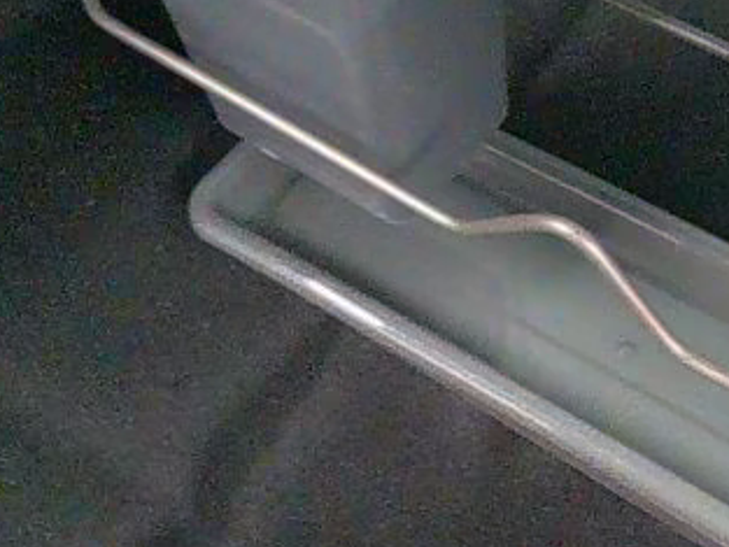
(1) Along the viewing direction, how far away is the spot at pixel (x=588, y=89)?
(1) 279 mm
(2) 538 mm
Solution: (1)
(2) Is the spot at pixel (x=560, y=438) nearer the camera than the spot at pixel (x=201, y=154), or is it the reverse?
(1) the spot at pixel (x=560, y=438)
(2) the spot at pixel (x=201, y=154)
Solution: (1)
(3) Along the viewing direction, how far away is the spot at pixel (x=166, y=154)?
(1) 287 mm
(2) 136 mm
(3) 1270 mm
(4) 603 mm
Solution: (1)
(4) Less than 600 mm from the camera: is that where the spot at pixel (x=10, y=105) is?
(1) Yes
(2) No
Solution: (1)
